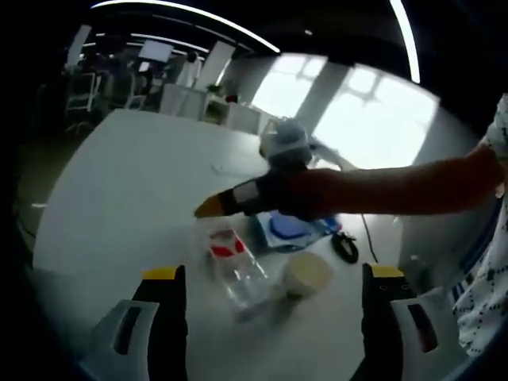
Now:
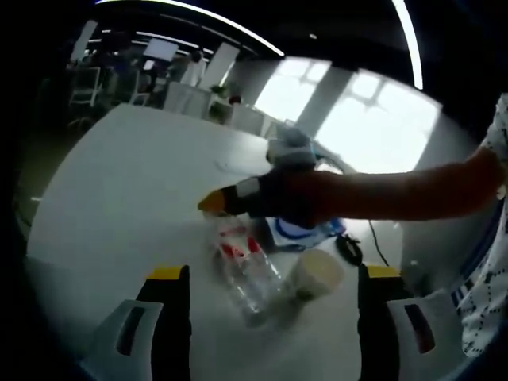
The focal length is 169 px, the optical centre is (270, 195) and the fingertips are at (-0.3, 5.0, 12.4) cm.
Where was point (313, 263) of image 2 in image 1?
[299, 266]
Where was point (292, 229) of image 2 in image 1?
[286, 229]
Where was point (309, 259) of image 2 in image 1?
[296, 262]
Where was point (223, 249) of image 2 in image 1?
[213, 251]
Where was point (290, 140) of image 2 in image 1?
[284, 137]
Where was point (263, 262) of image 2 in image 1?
[250, 262]
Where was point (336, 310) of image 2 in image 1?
[329, 309]
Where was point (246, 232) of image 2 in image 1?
[234, 234]
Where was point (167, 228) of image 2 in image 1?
[165, 232]
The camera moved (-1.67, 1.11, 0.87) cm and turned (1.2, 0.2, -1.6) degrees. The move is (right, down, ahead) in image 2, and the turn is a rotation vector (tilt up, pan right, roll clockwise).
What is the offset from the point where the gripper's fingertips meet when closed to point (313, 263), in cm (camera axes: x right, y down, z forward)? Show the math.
In image 1: (299, 266)
Lens distortion: too large to triangulate
Depth by eye ~ 19.4 cm
Right of the camera ~ 5.5 cm
Down from the camera ~ 8.6 cm
Offset = (right, down, depth) - fingertips = (5.5, 8.6, 19.4) - (-0.3, 5.0, 12.4) = (5.8, 3.6, 7.0) cm
Would the fingertips close on that exact spot? no
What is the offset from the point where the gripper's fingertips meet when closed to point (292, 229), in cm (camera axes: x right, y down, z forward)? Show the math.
In image 1: (286, 229)
Lens distortion: small
Corrected for the turn = (286, 229) rotated by (-1.2, -0.2, 1.6) degrees = (284, 233)
Disparity in x = 284 - 292 = -8 px, too small to triangulate
Depth by eye ~ 36.5 cm
Right of the camera ~ 4.9 cm
Down from the camera ~ 7.7 cm
Offset = (right, down, depth) - fingertips = (4.9, 7.7, 36.5) - (-0.3, 5.0, 12.4) = (5.2, 2.7, 24.1) cm
Would the fingertips close on that exact spot? no
